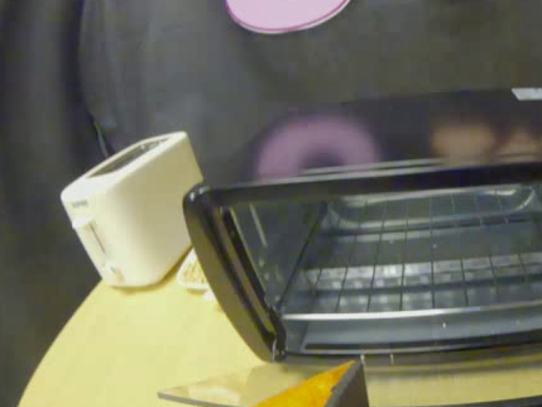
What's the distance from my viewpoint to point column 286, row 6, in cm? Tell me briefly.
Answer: In camera coordinates, point column 286, row 6 has a depth of 65.1 centimetres.
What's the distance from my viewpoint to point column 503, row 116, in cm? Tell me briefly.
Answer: In camera coordinates, point column 503, row 116 has a depth of 25.9 centimetres.
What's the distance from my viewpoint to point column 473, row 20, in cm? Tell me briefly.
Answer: In camera coordinates, point column 473, row 20 has a depth of 54.5 centimetres.
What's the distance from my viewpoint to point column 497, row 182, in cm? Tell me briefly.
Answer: In camera coordinates, point column 497, row 182 has a depth of 19.1 centimetres.
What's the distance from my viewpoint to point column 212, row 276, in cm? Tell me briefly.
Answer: In camera coordinates, point column 212, row 276 has a depth of 29.2 centimetres.
